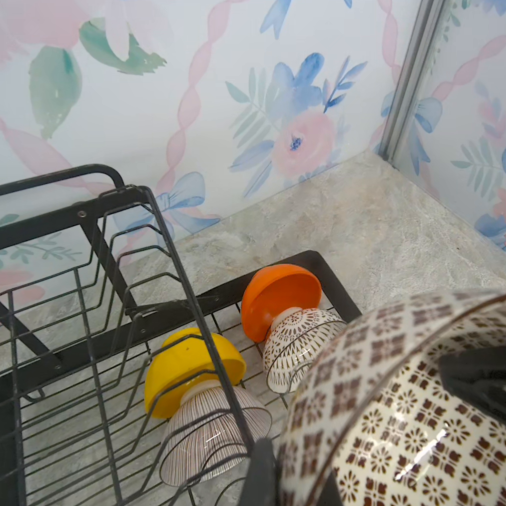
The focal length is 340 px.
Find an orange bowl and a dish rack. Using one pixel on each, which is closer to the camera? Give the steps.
Orange bowl: pixel (284, 285), depth ~ 42.0 cm
Dish rack: pixel (0, 450), depth ~ 33.4 cm
Depths: 33.4 < 42.0
Closer: dish rack
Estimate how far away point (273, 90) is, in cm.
50.5
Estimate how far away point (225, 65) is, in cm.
43.9
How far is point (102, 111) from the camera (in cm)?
38.7
